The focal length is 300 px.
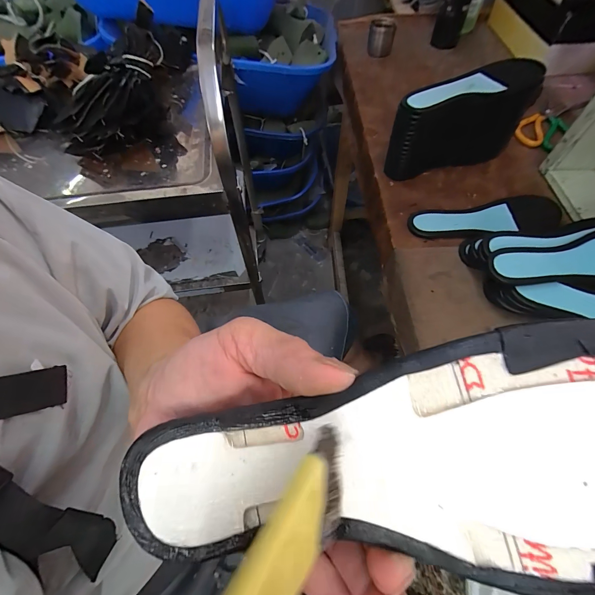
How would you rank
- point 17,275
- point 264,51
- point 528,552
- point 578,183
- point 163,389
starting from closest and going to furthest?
point 528,552 → point 163,389 → point 17,275 → point 578,183 → point 264,51

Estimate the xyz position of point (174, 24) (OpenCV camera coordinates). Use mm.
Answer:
(-331, -732, 806)

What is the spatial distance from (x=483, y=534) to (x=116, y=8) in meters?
1.161

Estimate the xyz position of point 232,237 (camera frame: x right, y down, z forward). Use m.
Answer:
(-0.176, -0.163, 0.818)

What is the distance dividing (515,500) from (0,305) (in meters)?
0.271

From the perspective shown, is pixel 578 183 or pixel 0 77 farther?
pixel 0 77

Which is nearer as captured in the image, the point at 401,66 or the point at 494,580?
the point at 494,580

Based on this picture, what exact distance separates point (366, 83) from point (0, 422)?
33.40 inches

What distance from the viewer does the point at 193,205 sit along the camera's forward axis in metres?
0.510

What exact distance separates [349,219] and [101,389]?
1116 millimetres

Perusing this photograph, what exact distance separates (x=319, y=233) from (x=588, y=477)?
1.348 meters

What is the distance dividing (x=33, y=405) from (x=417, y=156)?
58.0 centimetres

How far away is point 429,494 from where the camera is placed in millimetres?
100

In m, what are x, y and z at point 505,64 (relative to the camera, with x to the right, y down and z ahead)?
(0.334, -0.374, 0.482)

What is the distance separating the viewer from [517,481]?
0.094 m

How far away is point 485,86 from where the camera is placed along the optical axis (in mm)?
454

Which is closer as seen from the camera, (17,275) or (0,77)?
(17,275)

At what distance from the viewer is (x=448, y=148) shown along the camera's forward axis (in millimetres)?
522

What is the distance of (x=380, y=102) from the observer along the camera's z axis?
0.643 m

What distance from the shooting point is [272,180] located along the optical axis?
3.436 ft

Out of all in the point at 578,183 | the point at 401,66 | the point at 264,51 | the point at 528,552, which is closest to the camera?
the point at 528,552

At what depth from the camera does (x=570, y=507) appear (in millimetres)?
90

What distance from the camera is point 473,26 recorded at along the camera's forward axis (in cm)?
75.4
